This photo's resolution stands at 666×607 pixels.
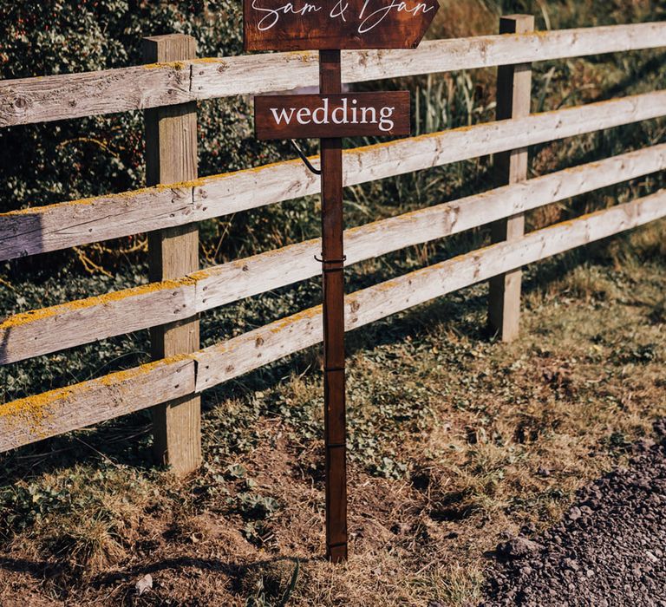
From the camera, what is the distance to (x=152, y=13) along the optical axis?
560cm

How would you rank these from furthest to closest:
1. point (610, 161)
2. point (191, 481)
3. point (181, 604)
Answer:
1. point (610, 161)
2. point (191, 481)
3. point (181, 604)

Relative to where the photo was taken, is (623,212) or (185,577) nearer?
(185,577)

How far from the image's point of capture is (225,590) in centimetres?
355

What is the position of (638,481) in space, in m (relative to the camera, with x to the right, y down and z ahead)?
(1.42, 0.83, 4.35)

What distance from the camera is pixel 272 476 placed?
4348 mm

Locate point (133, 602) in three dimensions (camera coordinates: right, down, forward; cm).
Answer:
(-75, 112, 351)

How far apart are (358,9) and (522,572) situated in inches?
87.2

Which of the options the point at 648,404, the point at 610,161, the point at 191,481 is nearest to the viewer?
the point at 191,481

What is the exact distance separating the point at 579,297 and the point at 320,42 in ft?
13.0

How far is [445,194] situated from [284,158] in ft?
4.31

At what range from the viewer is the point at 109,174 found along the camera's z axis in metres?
5.77

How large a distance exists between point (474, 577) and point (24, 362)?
2.54 meters

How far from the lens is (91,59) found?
5.34 m

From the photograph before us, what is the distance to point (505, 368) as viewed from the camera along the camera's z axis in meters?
5.57

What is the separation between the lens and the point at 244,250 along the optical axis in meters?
6.32

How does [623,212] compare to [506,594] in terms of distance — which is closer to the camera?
[506,594]

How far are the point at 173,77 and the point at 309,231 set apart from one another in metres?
2.74

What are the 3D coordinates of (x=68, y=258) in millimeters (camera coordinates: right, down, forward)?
(-1658, -280, 5883)

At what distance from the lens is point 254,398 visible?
4887 mm

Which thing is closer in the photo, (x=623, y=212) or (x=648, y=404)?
(x=648, y=404)

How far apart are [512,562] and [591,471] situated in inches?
36.1

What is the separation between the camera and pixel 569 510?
4.14m
